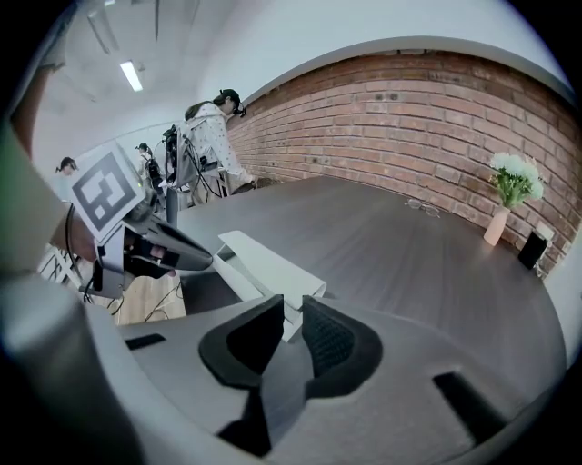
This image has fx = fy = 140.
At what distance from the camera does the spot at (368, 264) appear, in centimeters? 20.2 centimeters
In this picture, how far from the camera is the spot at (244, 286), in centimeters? 15.0 centimeters
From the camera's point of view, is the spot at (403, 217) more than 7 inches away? yes
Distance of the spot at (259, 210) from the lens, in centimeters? 38.9 centimeters
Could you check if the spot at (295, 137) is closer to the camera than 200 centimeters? yes
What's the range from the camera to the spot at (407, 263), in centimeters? 19.5 centimeters
